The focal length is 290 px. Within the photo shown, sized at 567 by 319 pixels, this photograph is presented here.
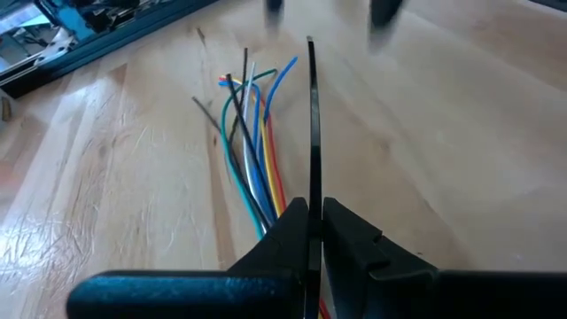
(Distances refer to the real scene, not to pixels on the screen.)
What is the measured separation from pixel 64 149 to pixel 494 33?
352 millimetres

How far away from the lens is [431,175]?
0.133 m

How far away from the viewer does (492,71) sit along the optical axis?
16.0 cm

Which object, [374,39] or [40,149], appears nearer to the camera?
[374,39]

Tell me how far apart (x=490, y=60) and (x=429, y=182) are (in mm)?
94

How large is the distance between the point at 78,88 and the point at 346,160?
35.8 centimetres

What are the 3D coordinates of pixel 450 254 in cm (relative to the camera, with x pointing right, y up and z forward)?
(6.4, -3.6, 11.0)

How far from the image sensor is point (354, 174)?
14.6 centimetres

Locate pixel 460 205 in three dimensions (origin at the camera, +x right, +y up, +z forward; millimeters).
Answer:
(74, -18, 120)

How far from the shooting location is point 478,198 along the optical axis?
0.391 feet

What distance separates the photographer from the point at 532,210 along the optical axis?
11.0cm

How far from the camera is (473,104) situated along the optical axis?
0.493 feet

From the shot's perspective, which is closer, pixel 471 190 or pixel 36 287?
pixel 471 190

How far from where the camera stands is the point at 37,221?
20.4 centimetres

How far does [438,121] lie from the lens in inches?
5.93

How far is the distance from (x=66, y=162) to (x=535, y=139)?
0.322m

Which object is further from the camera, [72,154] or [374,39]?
[72,154]

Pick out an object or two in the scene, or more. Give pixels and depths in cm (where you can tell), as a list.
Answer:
- thin black ziptie (314,112): 18.5 cm
- cables (252,133)
